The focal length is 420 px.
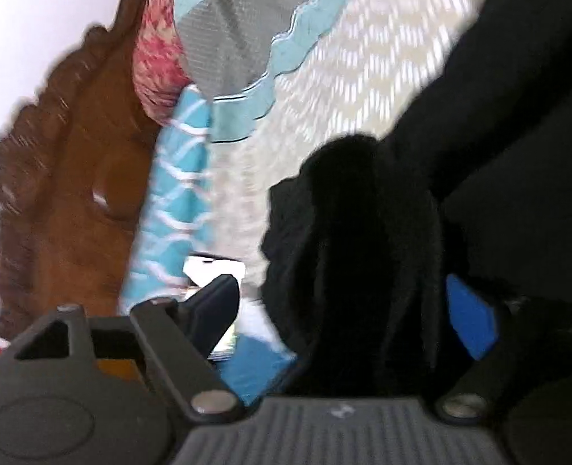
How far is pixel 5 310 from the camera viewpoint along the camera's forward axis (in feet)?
2.737

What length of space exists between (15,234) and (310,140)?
31.38 inches

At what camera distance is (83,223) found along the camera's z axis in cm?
93.4

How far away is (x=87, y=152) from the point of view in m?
0.982

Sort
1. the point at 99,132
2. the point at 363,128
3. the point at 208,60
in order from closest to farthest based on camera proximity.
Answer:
the point at 363,128, the point at 208,60, the point at 99,132

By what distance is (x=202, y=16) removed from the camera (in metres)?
0.824

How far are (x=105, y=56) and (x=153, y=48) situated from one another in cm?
28.0

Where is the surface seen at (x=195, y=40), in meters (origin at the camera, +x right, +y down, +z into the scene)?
(-0.210, -0.417, 0.859)

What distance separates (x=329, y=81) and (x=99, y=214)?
71.5 cm

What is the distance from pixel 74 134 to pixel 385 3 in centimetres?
90.3

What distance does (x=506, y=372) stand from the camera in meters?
0.062

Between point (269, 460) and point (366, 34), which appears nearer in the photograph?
point (269, 460)

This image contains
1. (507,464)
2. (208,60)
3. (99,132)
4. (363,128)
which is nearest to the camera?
(507,464)

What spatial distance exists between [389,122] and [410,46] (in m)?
0.066

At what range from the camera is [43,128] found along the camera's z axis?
3.151ft

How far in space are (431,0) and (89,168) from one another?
91.6 cm

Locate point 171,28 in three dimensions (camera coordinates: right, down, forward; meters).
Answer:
(-0.287, -0.475, 0.907)

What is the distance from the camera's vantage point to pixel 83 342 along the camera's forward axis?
2.97 inches

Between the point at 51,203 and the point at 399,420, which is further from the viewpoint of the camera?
the point at 51,203

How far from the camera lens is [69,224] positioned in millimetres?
922

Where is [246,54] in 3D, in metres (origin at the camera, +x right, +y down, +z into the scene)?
(-0.084, -0.342, 0.774)

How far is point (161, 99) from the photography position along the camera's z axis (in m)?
0.995
